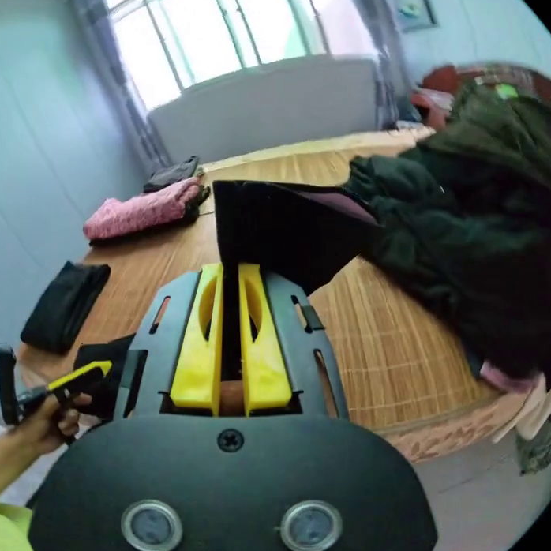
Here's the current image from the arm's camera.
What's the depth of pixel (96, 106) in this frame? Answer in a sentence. That's 48.4 in.
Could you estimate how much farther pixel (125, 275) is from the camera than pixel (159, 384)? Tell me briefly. Something like 22.7 in.
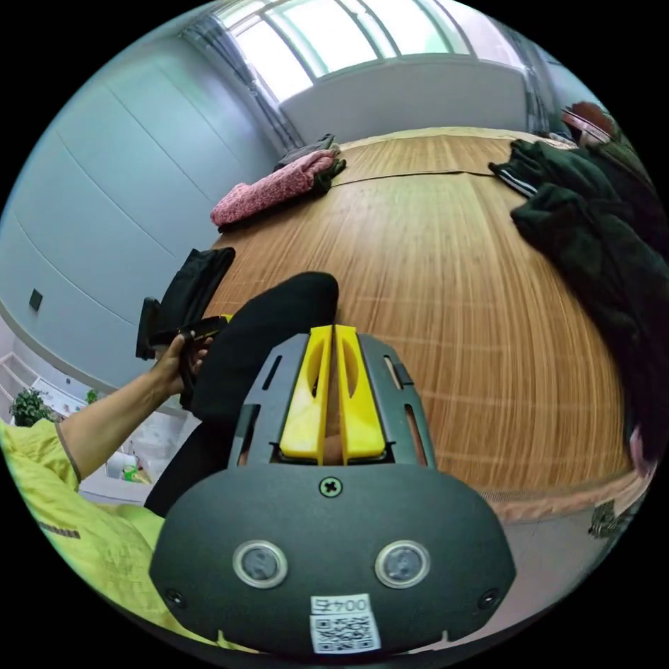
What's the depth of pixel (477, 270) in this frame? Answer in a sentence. That's 9.7 in.
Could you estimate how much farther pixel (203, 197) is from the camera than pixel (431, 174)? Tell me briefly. Something like 27.3 in.
